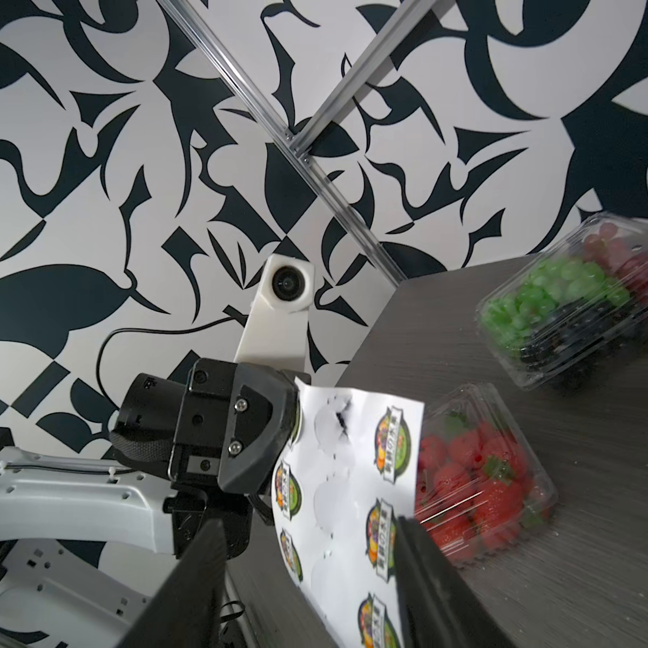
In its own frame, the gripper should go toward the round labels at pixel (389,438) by 1.9 cm right and 1.7 cm up.
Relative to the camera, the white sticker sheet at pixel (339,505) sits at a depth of 11.5 cm.
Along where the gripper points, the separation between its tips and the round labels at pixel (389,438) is 1.5 cm.
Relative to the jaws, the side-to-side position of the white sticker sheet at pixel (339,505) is 0.6 cm right.
